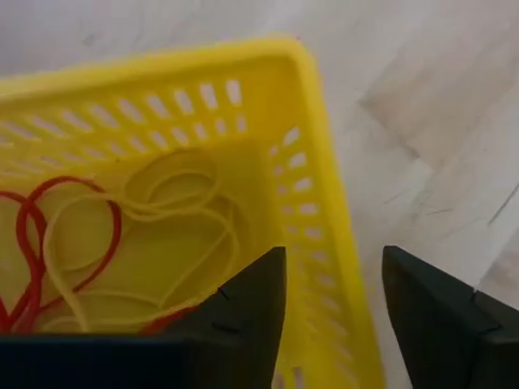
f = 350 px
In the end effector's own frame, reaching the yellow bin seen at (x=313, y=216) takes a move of 0.3 inches to the left, 0.5 inches up and 0.1 inches forward.
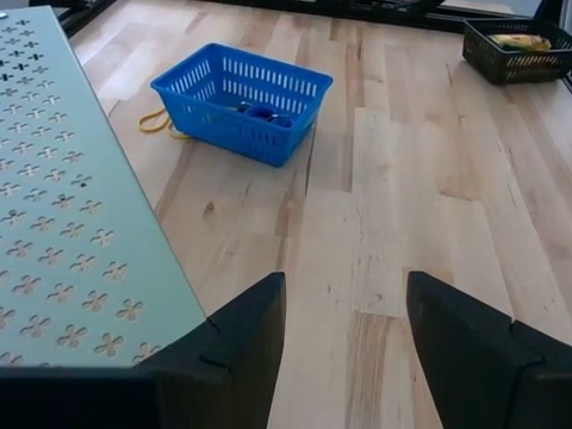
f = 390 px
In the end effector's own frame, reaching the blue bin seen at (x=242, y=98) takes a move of 3.8 inches to the left, 1.3 inches up and 14.7 inches forward.
